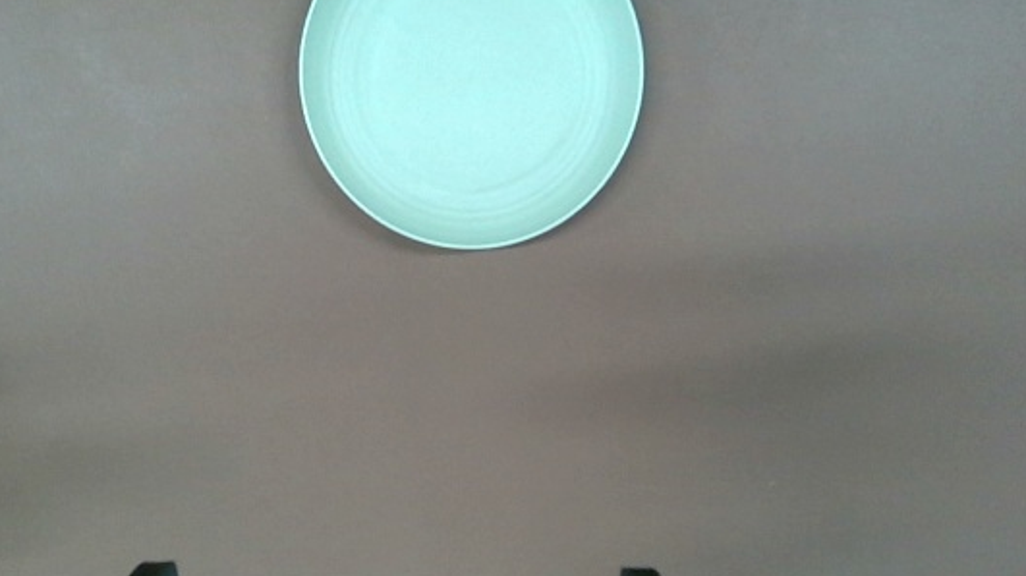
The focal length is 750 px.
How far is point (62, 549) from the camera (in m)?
0.587
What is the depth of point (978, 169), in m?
0.530
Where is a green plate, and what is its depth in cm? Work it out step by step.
Location: (474, 47)
Edge pixels: (300, 69), (642, 69)
Apparent span = 642 - 300 = 342 px
Physical span ~ 22.8 cm
Depth = focal length * physical span / apparent span = 750 * 22.8 / 342 = 50.0 cm
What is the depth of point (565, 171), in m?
0.520
